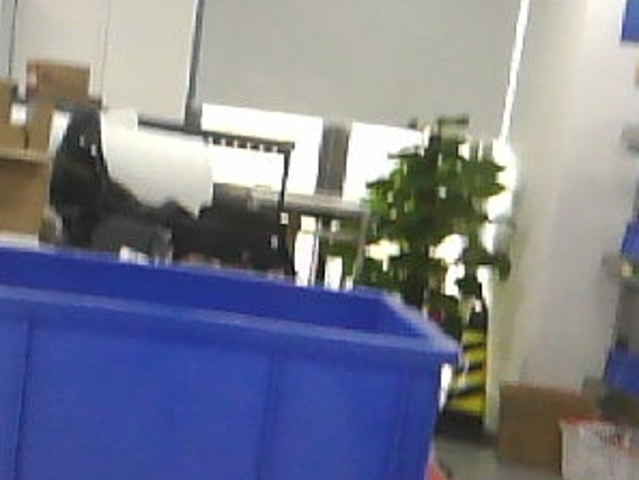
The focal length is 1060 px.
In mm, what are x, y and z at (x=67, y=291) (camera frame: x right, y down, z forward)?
(-262, 53, 1098)

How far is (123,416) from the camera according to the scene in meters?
0.80

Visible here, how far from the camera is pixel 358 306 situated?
1.14 meters

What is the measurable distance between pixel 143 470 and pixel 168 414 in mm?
49

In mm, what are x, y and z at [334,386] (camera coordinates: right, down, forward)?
(12, 111, 809)

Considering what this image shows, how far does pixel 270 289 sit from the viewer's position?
1121 millimetres

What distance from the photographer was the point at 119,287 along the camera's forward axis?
1.10m

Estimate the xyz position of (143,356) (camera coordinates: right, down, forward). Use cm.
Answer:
(-13.3, 8.7, 79.4)

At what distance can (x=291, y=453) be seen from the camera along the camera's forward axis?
2.665 ft

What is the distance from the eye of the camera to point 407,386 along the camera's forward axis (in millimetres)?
813

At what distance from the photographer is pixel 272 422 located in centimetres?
80.8

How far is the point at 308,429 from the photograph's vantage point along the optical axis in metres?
0.81

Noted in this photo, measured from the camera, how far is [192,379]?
800mm
